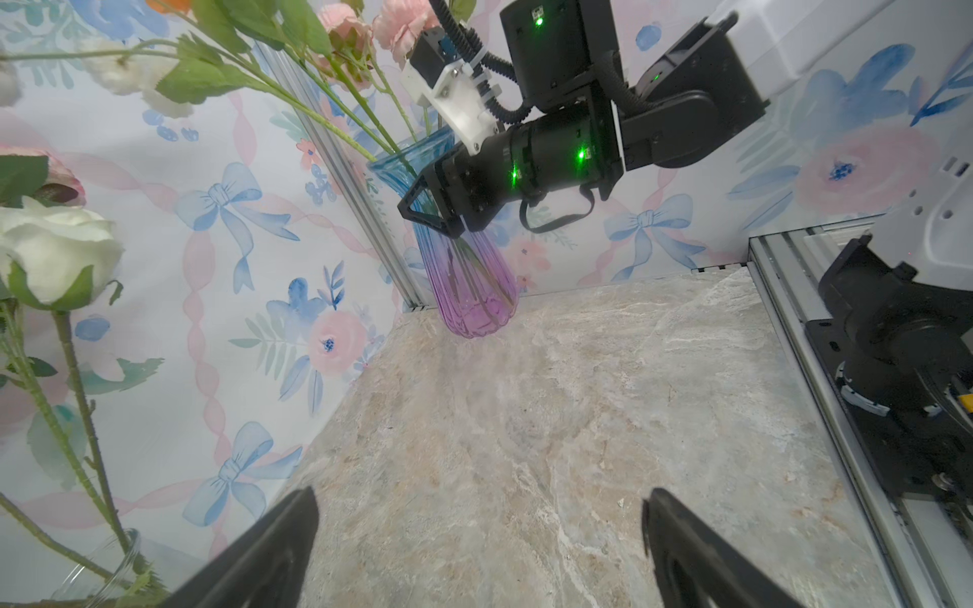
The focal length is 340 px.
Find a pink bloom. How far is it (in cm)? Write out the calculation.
Location: (336, 343)
Endpoints: (308, 340), (363, 347)
Apparent size = sqrt((363 - 308)^2 + (347 - 340)^2) = 55 px
Real size: about 12.0 cm
Distance = focal length * real size / apparent size = 340 * 12.0 / 55 = 74.2 cm
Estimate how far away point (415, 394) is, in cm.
61.2
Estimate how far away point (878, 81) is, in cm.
42.8
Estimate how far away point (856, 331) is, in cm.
29.5
